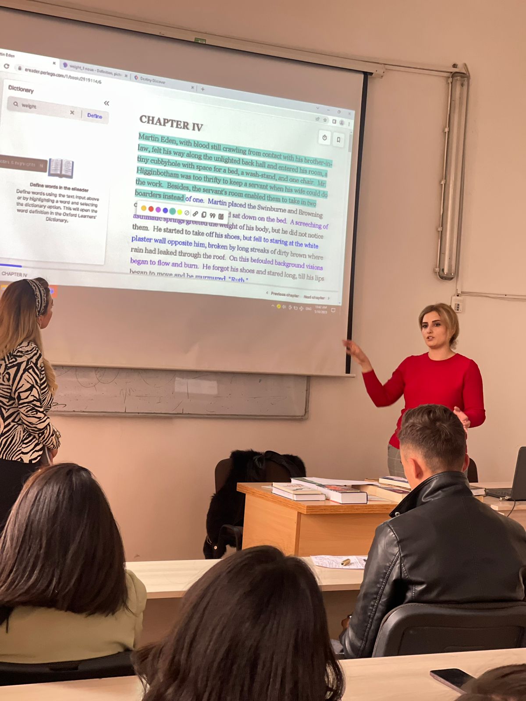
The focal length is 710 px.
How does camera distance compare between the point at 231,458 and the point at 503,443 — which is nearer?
the point at 231,458

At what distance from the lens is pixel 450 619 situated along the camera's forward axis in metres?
1.48

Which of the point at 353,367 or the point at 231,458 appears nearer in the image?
the point at 231,458

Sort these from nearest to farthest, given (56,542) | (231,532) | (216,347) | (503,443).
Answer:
(56,542) → (231,532) → (216,347) → (503,443)

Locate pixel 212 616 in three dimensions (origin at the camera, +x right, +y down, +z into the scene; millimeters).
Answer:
(-57, 303, 811)

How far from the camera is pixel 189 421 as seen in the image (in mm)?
4113

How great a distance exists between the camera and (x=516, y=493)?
9.80 ft

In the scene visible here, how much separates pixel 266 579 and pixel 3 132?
3.41 meters

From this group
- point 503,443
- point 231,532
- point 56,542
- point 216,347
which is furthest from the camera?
point 503,443

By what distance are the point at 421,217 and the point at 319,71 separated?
1120 mm

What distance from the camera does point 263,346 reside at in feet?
13.8

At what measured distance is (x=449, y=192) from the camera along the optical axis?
4648mm

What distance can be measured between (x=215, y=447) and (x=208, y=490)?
0.83 feet

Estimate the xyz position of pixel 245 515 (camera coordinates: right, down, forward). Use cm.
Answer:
(-8, 73, 314)

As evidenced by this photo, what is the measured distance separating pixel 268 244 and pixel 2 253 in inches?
58.2

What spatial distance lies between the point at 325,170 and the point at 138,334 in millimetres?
1507

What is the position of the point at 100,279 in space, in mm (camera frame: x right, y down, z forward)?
(-883, -386, 3850)

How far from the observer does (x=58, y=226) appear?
148 inches

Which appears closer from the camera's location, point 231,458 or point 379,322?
point 231,458

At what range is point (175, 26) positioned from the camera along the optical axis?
13.1ft

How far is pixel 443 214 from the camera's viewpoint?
464 centimetres

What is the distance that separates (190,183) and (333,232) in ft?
3.05

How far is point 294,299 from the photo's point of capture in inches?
168
